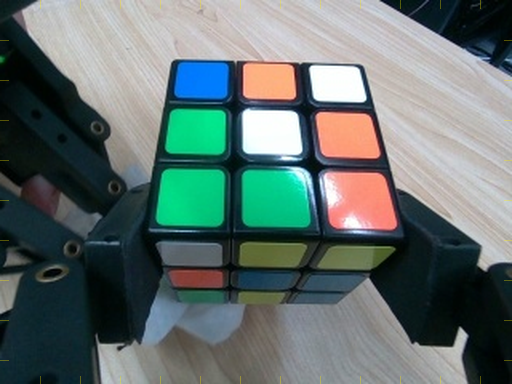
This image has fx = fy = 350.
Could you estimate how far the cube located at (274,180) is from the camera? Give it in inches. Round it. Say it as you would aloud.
three inches

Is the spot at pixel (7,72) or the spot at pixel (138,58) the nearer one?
the spot at pixel (7,72)

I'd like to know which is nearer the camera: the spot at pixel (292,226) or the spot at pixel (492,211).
the spot at pixel (292,226)

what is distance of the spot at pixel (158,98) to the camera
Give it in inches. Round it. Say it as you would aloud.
nine inches

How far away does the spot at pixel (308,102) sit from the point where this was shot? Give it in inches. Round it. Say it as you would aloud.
three inches

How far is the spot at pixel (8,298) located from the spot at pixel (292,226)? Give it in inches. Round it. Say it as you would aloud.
six inches

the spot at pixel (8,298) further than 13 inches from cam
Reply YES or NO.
NO

